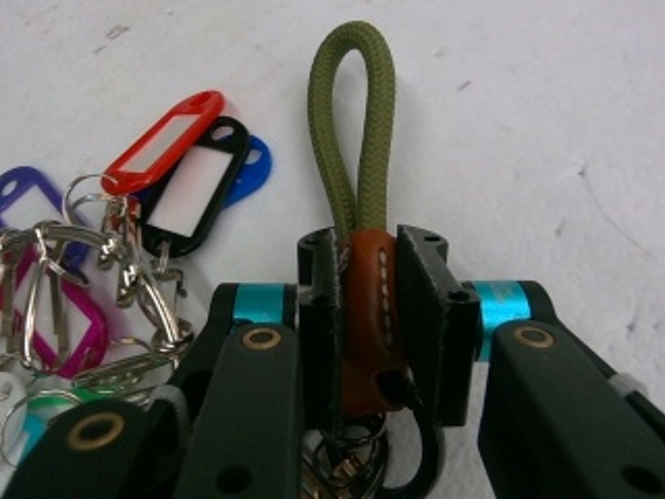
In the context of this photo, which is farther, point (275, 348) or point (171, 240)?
point (171, 240)

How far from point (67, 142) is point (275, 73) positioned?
7.3 cm

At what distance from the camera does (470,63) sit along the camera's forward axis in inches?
5.54

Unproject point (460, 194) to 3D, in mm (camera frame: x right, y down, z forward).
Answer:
(35, -15, 124)

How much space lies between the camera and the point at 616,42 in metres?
0.138

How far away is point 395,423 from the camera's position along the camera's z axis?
9.0cm

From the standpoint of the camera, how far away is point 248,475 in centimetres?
4.7

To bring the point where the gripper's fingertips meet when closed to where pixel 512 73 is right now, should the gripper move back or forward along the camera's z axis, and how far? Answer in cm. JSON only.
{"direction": "forward", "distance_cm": 2.5}

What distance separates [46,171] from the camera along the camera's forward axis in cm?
14.4

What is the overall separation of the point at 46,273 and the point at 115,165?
0.035 meters

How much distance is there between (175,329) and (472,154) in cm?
9.1

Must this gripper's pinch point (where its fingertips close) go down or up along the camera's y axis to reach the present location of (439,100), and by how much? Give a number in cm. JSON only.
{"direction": "up", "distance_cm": 5.1}

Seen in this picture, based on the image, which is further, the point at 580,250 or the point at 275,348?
the point at 580,250

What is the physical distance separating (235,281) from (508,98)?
95mm

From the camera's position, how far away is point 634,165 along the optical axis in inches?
4.80

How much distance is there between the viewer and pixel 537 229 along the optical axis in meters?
0.118

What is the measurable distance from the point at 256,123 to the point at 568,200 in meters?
0.093

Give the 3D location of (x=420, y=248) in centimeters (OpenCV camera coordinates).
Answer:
(1.7, 0.0, 8.6)

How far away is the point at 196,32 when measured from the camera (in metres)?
0.160

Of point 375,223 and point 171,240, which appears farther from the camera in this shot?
point 171,240

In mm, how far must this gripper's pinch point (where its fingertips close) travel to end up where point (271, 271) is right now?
25

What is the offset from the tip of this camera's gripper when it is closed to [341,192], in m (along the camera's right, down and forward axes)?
(-0.004, -0.019, -0.009)

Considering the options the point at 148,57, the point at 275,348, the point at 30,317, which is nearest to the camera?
the point at 275,348

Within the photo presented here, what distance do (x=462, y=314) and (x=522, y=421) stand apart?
0.059 feet

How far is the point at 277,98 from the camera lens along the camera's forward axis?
14.4 cm

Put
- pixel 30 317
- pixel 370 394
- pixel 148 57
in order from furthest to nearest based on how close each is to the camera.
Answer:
1. pixel 148 57
2. pixel 30 317
3. pixel 370 394

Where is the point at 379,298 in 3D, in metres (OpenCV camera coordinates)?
(0.009, 0.010, 0.089)
